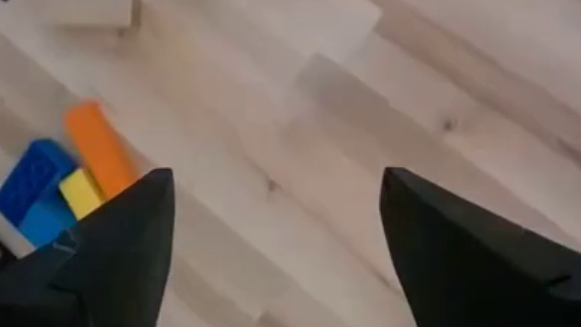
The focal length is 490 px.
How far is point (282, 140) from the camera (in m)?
0.331
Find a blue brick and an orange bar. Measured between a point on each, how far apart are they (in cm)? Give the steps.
Blue brick: pixel (45, 165), depth ≈ 35.8 cm
Orange bar: pixel (89, 128), depth ≈ 35.6 cm
Difference across the image ≈ 4.3 cm
Depth difference = 35.8 − 35.6 = 0.2 cm
Distance = √(difference across the image² + depth difference²) = √(4.3² + 0.2²) = 4.3 cm
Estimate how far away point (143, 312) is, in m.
0.081
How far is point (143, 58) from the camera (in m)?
0.353
